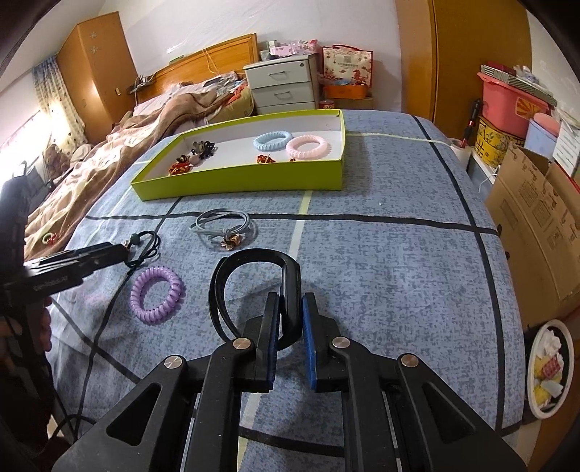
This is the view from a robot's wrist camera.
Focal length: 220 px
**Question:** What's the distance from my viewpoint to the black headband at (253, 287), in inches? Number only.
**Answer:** 5.9

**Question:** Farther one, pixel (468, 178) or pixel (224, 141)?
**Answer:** pixel (224, 141)

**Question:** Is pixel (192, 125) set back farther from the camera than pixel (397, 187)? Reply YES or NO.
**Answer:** YES.

